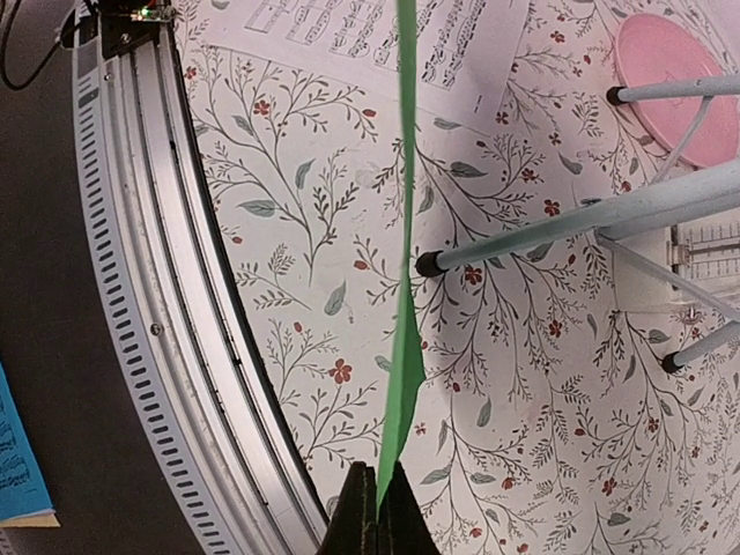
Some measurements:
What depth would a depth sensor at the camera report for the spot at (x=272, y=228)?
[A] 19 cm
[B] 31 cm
[B]
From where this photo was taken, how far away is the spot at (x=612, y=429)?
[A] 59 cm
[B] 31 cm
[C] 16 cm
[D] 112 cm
[B]
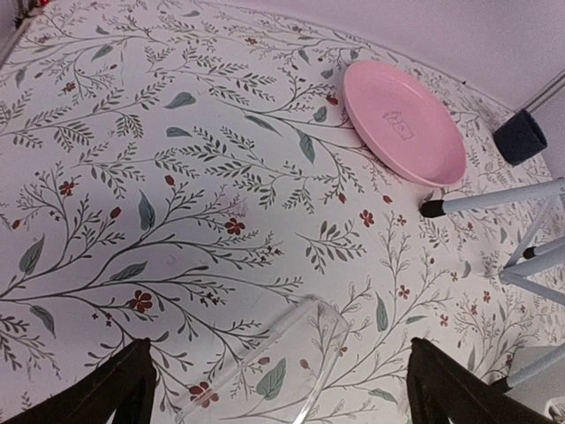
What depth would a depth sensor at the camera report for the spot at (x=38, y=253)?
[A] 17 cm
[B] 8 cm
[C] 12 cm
[A]
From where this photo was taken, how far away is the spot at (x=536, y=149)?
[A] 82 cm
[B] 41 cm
[B]
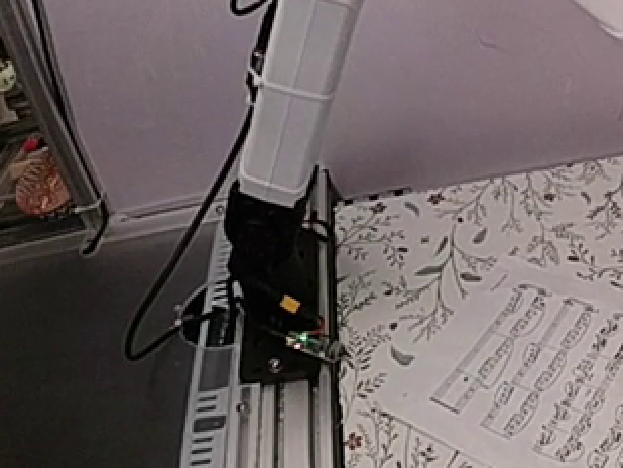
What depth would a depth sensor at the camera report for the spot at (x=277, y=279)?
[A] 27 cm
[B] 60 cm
[B]
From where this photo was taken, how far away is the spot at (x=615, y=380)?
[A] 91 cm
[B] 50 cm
[B]
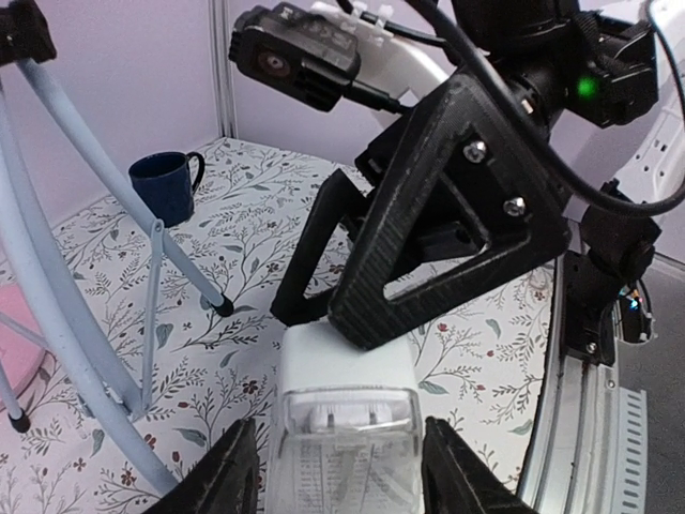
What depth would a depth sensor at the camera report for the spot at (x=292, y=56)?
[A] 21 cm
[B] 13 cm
[B]
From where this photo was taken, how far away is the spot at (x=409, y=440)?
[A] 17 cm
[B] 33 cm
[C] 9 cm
[C]
